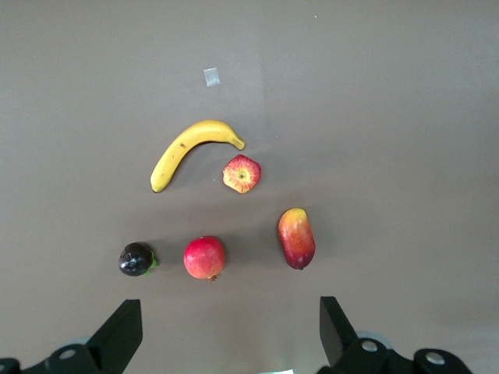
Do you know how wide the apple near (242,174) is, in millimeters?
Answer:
63 mm.
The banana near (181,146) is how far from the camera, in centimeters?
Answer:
53.5 cm.
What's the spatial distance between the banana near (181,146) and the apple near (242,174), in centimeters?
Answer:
11.9 cm.
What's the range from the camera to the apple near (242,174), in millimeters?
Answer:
526 mm.
